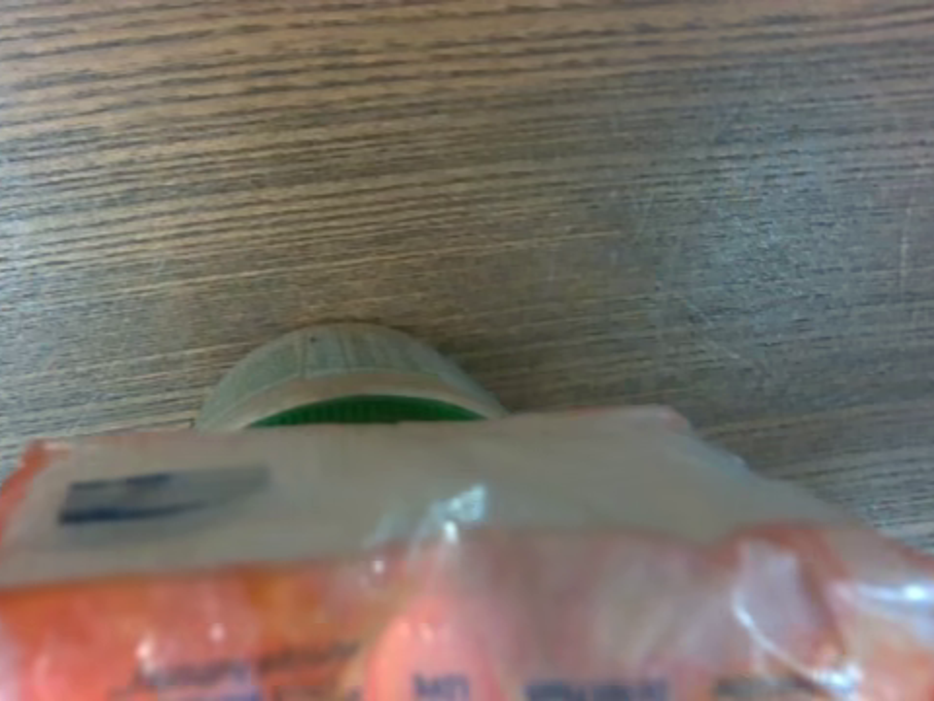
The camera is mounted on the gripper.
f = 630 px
fingertip-to-green-lidded jar at <339, 372> lateral offset: 0.006 meters left
the green-lidded jar at <339, 372> along-axis offset from the fingertips: 0.029 meters
